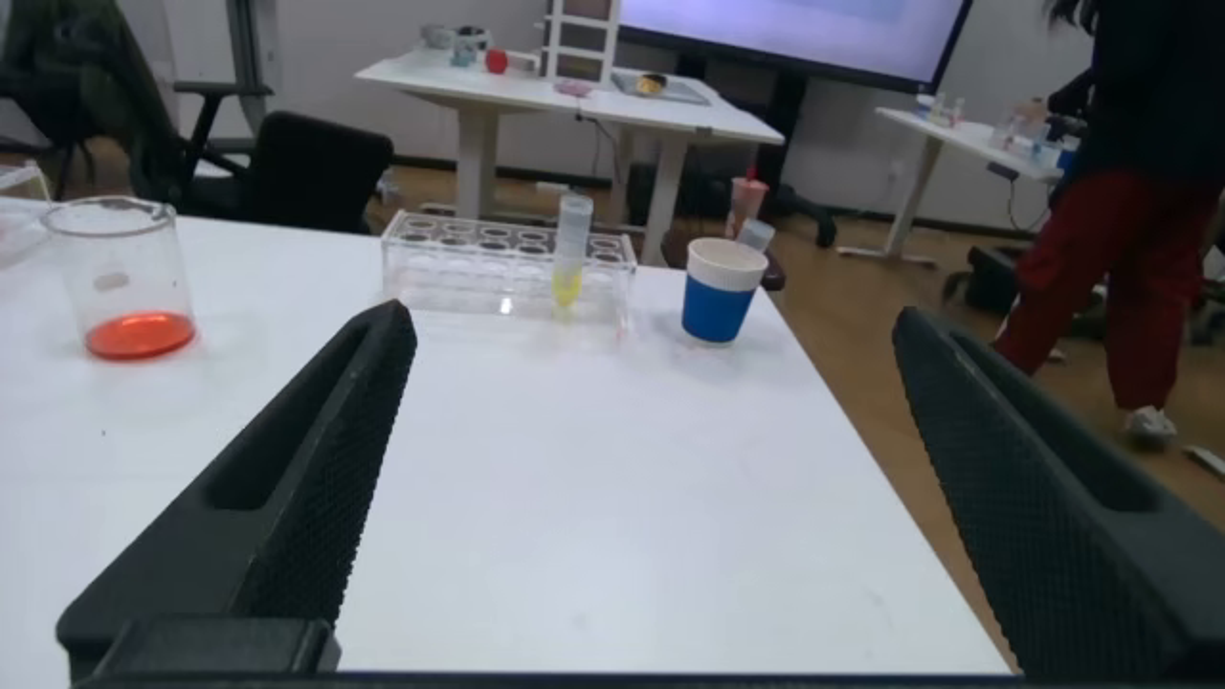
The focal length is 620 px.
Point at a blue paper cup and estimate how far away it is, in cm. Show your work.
Location: (730, 266)
Edges: (718, 343), (729, 242)
Size in pixels = sqrt((729 - 718)^2 + (343 - 242)^2) = 102 px
Actual size ≈ 10.0 cm
Distance from the camera = focal length * actual size / size in pixels = 620 * 10.0 / 102 = 60.8 cm
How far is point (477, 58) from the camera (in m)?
2.17
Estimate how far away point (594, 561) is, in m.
0.38
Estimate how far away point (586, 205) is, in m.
0.58
